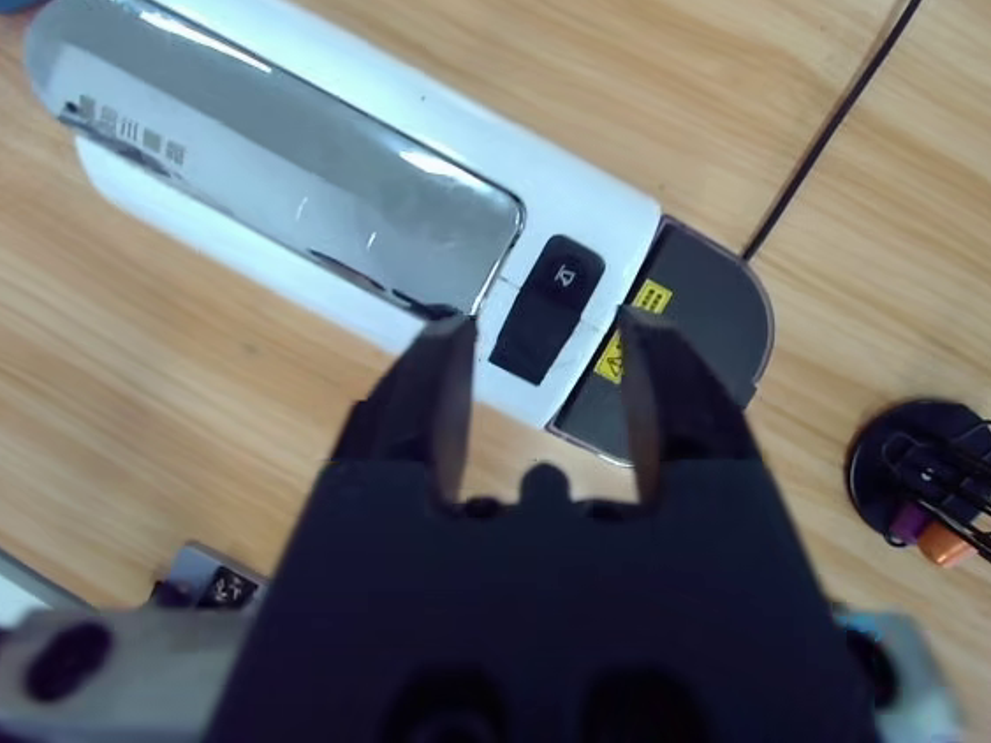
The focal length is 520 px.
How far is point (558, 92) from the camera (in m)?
0.37
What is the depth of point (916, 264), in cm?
37.1
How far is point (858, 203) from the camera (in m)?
0.37
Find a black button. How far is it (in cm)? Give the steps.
Pixel: (550, 308)
Endpoints: (515, 373), (580, 244)
Apparent size = sqrt((580 - 515)**2 + (373 - 244)**2) = 144 px
True size ~ 4.7 cm
Depth = focal length * true size / apparent size = 520 * 4.7 / 144 = 17.0 cm
